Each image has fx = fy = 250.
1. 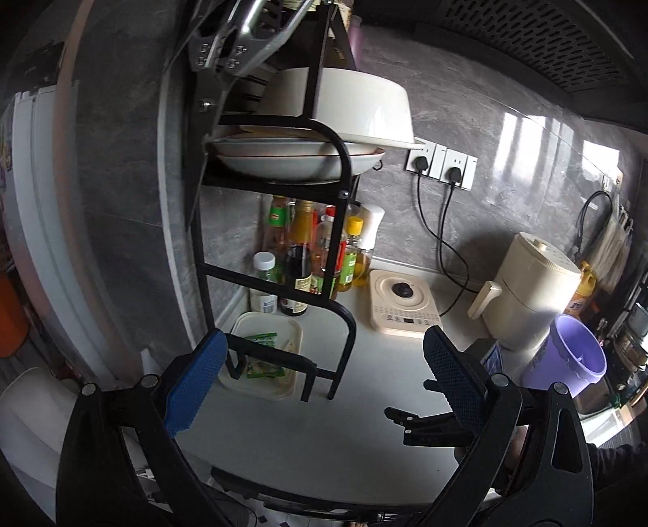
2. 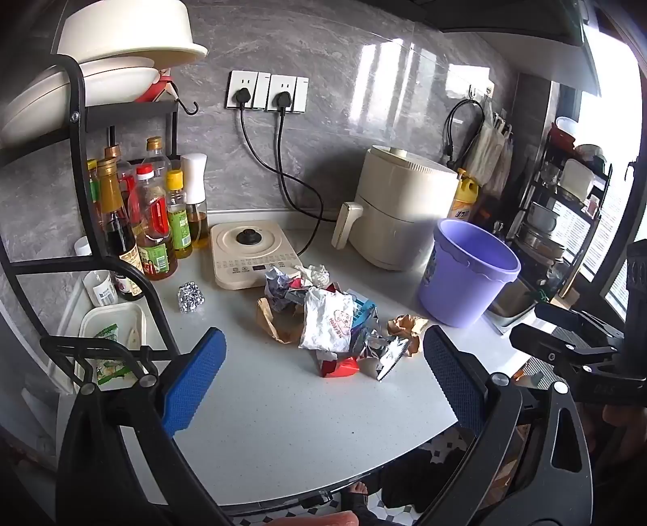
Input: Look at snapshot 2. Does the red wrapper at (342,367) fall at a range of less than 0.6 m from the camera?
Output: Yes.
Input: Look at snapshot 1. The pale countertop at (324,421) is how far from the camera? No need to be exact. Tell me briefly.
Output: Roughly 0.32 m.
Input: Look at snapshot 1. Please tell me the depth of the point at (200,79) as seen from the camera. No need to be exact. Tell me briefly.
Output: 0.11 m.
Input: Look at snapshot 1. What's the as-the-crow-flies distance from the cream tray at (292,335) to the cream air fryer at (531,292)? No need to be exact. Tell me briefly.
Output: They're about 0.52 m apart.
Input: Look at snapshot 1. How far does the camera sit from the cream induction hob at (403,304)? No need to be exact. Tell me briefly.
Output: I'd say 0.55 m.
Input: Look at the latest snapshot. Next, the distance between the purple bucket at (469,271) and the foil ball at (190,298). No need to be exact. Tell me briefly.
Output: The distance is about 0.45 m.
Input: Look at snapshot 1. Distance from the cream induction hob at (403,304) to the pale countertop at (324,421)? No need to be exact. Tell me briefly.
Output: Around 0.33 m, point to point.
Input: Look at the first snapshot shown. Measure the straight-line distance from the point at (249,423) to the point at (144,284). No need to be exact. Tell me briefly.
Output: 0.25 m
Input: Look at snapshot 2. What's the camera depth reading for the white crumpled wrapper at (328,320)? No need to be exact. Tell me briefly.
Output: The camera is 0.35 m from the white crumpled wrapper at (328,320).
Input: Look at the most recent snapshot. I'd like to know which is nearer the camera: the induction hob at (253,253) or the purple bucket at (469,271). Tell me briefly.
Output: It looks like the purple bucket is nearer.
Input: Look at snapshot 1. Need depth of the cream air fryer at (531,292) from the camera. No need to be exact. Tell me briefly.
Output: Close to 0.40 m.
